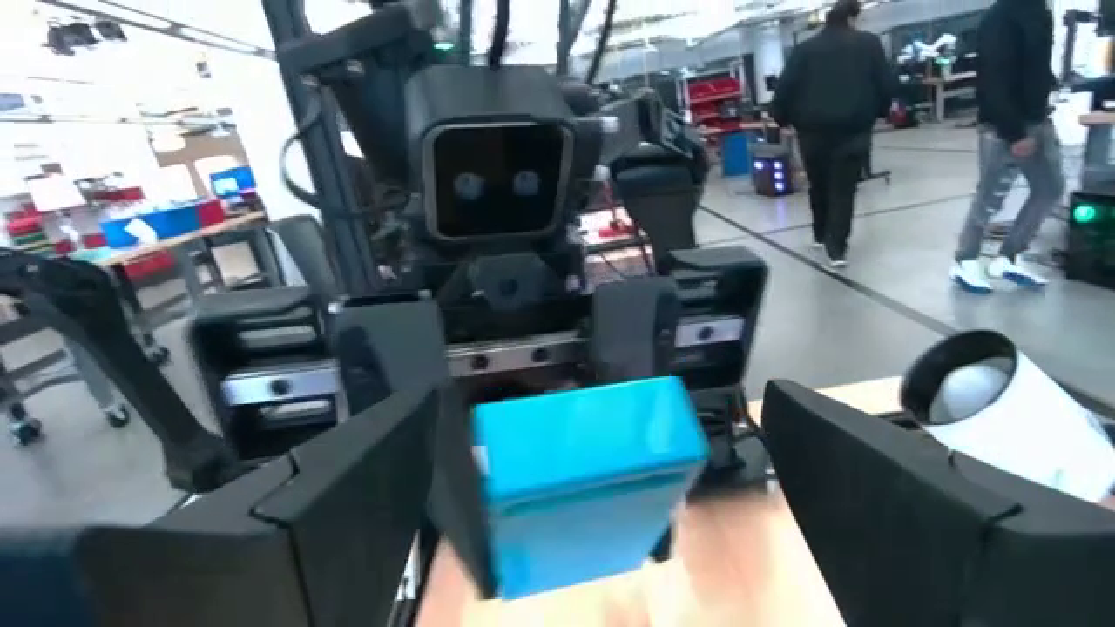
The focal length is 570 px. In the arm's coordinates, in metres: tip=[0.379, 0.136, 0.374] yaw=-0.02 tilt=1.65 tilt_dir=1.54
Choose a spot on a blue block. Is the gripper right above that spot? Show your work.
Blue block: at (594, 451)
Spot straight below the gripper: (634, 532)
Error right in the picture ≈ -0.004 m
Error up in the picture ≈ -0.019 m (as if seen from straight overhead; perspective puts the point's pixel above the landing spot)
Picture right, in the arm's axes = (cos(yaw), sin(yaw)) = (cos(-0.02), sin(-0.02)) = (1.000, -0.020)
Picture up, in the arm's axes = (-sin(yaw), cos(yaw)) = (0.020, 1.000)
Move = error right · picture right + error up · picture up = -0.004 · (1.000, -0.020) + (-0.019) · (0.020, 1.000) = (-0.004, -0.019) m
New position = tip + move = (0.379, 0.136) + (-0.004, -0.019) = (0.375, 0.117) m
Distance to move = √((-0.004)² + (-0.019)²) = 0.019 m
Lined up (within 0.02 m)? 0.019 < 0.02, so yes
